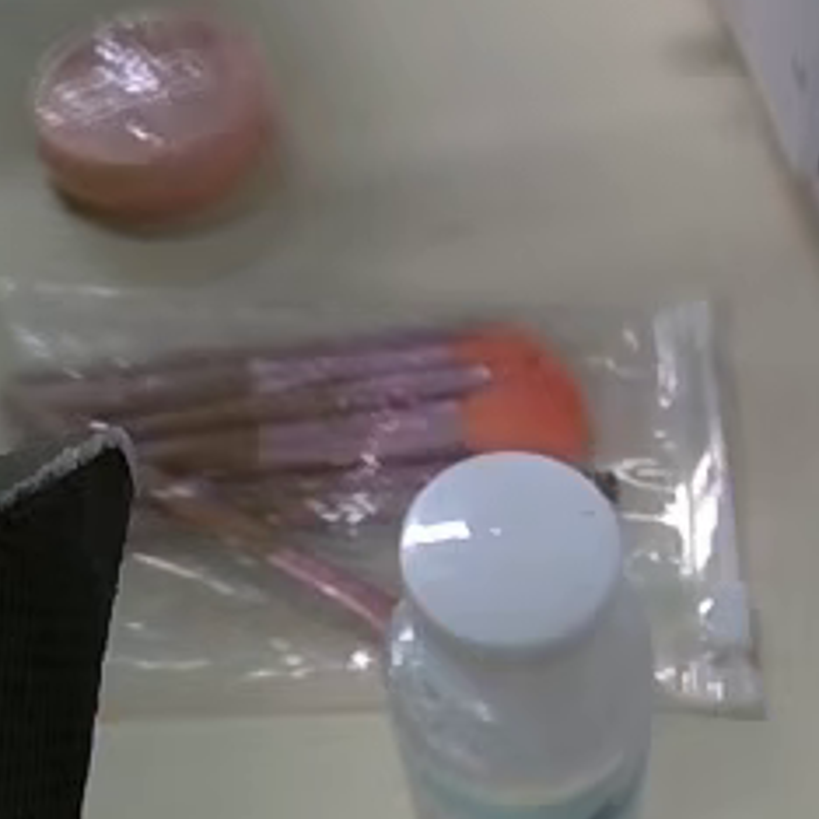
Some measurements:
> Should someone behind the camera, looking the same way, grab the round compact with their right or left hand to avoid reaching across their body?
Left
> Which way would a fan aimed from the bottle at 519,635 at the round compact push the air, left or right as seen by the camera?
Left
> Which fits the blank to make this true, farther from or closer to: 'the round compact is ___ the camera than the white cap at 509,551'?
Farther from
> If both sat the same distance from one lamp, which of the round compact or the white cap at 509,551 would cast the larger shadow?
The round compact
> If a sensor reports each object's distance from the lens in meters, which reading would be higher, the bottle at 519,635 or the round compact?
The round compact
> If a gripper can open just wide enough to grasp the round compact, can it open wide enough to grasp the white cap at 509,551?
Yes
